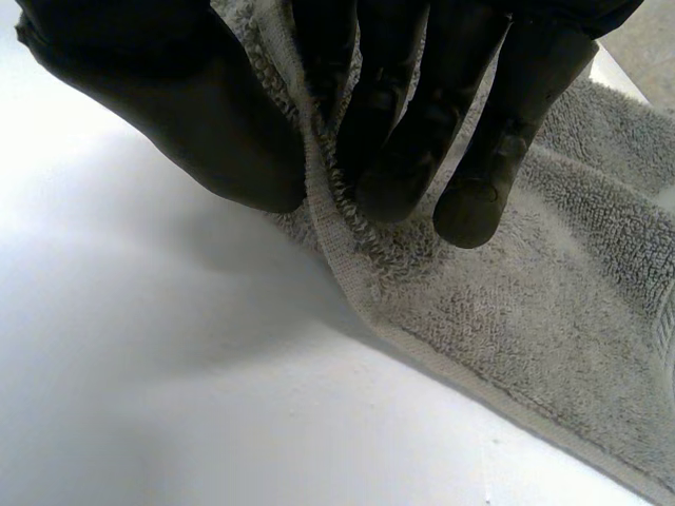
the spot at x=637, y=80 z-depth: 26.1 inches.
